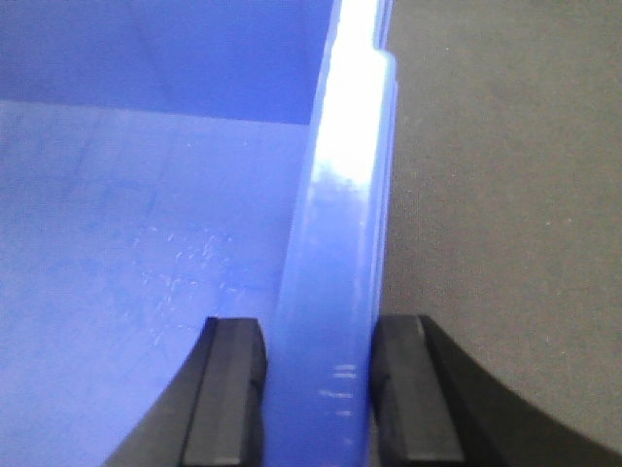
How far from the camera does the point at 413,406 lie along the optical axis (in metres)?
0.082

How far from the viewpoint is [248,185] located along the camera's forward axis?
315 millimetres

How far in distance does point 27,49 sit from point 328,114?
25.8cm

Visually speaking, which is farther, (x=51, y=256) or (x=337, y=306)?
(x=51, y=256)

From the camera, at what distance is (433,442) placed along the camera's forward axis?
0.075 meters

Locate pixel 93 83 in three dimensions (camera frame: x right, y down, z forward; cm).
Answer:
(-14.3, -9.0, 32.2)

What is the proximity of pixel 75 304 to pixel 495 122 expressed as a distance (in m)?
0.497

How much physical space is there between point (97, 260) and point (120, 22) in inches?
5.46

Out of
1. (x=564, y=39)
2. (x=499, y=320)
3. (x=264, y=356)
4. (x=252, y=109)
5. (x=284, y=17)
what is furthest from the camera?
(x=564, y=39)

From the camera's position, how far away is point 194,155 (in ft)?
1.069

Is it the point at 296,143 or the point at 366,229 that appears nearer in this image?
the point at 366,229

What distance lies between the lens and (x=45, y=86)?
0.331 metres

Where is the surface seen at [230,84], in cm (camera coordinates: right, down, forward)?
(-4.9, -8.4, 30.4)

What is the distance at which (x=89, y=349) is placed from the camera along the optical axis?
272 mm

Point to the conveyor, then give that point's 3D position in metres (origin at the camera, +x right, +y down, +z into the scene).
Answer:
[486, 195], at (0.185, -0.024, 0.506)

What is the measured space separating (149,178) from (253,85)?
9.3 cm

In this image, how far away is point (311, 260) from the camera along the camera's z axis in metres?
0.106

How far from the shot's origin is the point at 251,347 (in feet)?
0.317
